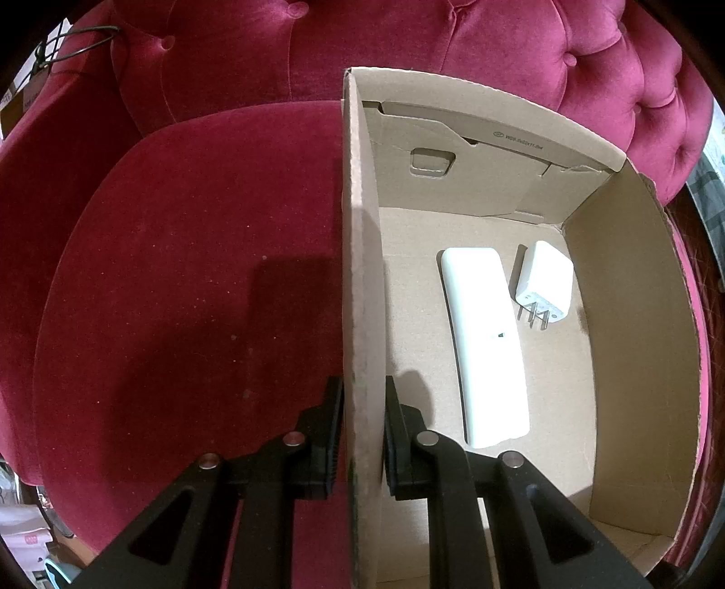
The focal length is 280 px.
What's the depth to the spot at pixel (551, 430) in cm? 15.9 centimeters
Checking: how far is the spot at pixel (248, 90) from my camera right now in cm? 25.7 centimeters
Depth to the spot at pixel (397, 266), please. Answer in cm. 19.0 centimeters
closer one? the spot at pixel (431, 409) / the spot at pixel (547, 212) the spot at pixel (431, 409)
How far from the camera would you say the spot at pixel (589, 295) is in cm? 18.4 centimeters
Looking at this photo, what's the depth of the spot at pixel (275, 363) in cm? 16.8 centimeters
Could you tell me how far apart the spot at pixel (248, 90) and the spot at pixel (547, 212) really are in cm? 37.4 centimeters
